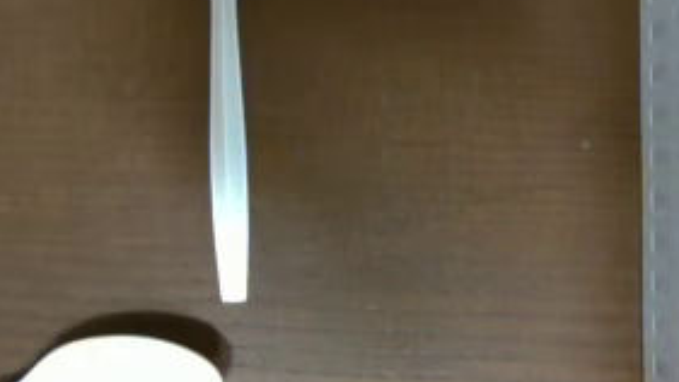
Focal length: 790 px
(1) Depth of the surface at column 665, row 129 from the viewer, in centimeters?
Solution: 24cm.
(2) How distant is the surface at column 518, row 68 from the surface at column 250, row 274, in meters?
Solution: 0.11m.
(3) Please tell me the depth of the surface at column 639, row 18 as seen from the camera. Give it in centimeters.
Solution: 26cm.
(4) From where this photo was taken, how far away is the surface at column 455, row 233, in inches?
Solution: 10in.
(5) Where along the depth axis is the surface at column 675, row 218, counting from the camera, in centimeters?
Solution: 23cm.
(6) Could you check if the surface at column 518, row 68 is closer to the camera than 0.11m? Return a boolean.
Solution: False
